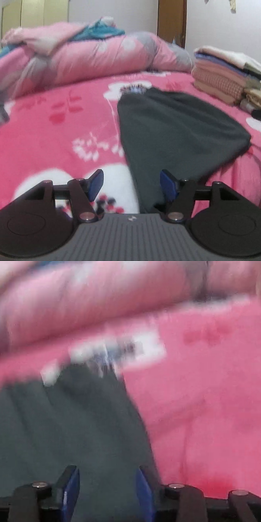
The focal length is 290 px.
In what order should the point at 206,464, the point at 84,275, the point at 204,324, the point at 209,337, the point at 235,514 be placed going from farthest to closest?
the point at 84,275 → the point at 204,324 → the point at 209,337 → the point at 206,464 → the point at 235,514

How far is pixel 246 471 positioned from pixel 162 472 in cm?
7.3

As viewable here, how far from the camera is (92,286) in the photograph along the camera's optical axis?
733 mm

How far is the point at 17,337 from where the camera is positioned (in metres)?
0.766

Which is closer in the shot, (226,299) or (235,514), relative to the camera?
(235,514)

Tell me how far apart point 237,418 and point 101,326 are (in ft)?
1.869

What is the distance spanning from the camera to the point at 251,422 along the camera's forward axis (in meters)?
0.278

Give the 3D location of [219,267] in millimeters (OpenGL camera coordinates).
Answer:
(264, 363, -769)

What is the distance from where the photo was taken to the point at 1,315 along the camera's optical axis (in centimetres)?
73.2

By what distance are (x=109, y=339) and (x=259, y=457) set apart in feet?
1.626

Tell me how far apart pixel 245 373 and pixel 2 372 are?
1.798 ft

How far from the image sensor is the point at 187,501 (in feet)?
0.278

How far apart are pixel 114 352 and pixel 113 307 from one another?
0.232m

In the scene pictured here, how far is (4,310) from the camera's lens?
0.730 m

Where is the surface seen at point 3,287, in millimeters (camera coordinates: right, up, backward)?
(-357, 305, -736)

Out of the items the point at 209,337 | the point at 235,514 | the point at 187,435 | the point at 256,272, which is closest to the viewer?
the point at 235,514

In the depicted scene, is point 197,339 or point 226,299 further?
point 226,299

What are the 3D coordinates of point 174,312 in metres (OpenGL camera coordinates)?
(0.122, 0.213, -0.758)

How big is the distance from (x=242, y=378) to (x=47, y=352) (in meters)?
0.495

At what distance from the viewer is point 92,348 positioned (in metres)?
0.641

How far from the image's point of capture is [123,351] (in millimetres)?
576

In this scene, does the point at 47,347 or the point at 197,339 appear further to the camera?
the point at 47,347

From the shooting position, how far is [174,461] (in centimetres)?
25.1
